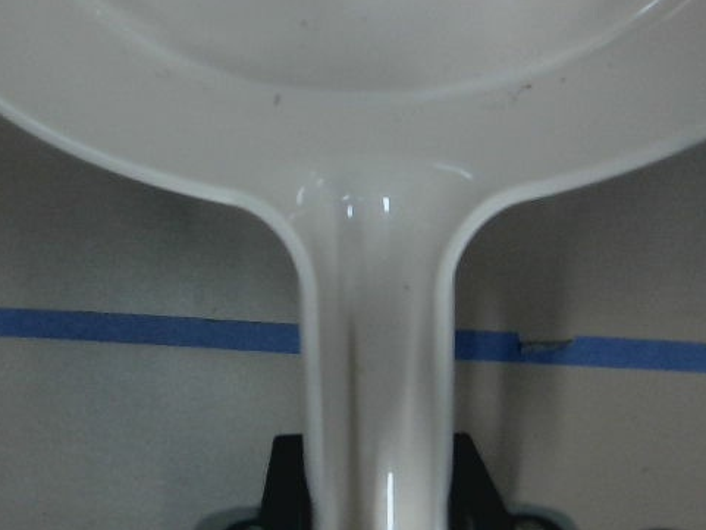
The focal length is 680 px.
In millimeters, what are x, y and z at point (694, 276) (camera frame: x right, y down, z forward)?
(97, 3, 198)

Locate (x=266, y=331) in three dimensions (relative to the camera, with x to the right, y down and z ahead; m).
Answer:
(-0.026, 0.020, 0.205)

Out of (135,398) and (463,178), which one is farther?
(135,398)

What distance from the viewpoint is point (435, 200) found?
0.15 meters

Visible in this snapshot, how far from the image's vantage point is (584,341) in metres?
0.20

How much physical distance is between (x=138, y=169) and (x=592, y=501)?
0.17m

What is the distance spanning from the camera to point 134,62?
0.542ft

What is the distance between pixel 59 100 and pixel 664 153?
0.406 feet

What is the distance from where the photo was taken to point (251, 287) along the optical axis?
202 millimetres

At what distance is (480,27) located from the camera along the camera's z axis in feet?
0.58

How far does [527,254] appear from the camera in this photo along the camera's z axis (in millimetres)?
197

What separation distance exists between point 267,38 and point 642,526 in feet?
0.61

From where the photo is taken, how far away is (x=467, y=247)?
0.20 meters

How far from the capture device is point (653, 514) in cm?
22.1

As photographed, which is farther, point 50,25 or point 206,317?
point 206,317

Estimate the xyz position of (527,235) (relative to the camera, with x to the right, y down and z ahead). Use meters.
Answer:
(0.049, -0.008, 0.195)

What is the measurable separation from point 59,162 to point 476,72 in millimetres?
120

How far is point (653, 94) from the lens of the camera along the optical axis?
15.2 cm

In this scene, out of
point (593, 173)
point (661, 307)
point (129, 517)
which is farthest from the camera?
point (129, 517)

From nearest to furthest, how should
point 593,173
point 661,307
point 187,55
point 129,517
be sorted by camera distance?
point 593,173 → point 187,55 → point 661,307 → point 129,517

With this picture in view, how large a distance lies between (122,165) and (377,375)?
7.1 cm

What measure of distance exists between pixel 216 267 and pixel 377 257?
0.211 ft
